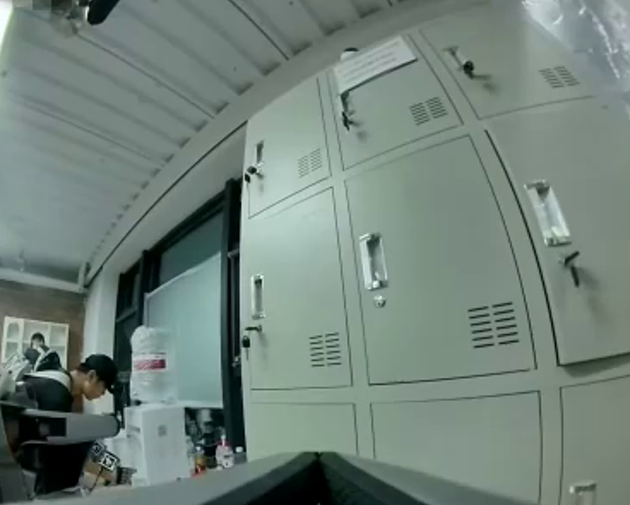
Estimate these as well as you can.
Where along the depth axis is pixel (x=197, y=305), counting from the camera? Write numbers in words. two thousand one hundred millimetres
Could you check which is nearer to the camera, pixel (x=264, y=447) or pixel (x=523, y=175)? pixel (x=523, y=175)
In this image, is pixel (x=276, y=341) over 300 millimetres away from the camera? yes
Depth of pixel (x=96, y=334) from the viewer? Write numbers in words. two thousand nine hundred twenty-six millimetres
